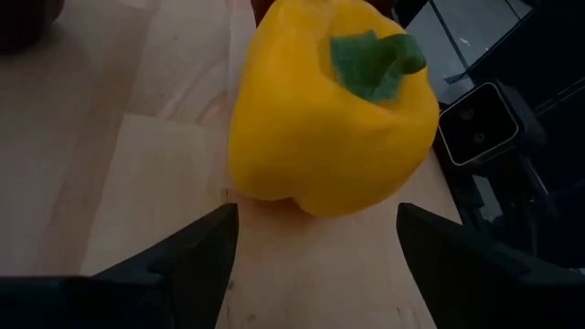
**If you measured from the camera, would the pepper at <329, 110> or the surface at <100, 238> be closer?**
the pepper at <329, 110>

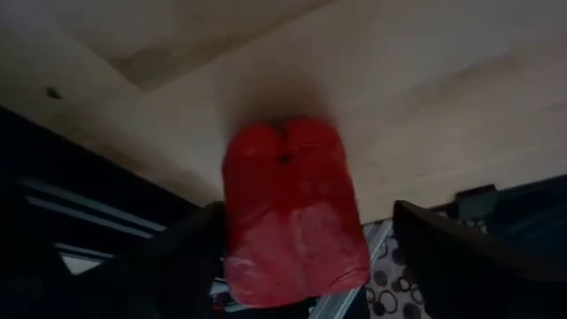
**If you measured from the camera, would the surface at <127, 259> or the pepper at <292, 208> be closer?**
the surface at <127, 259>

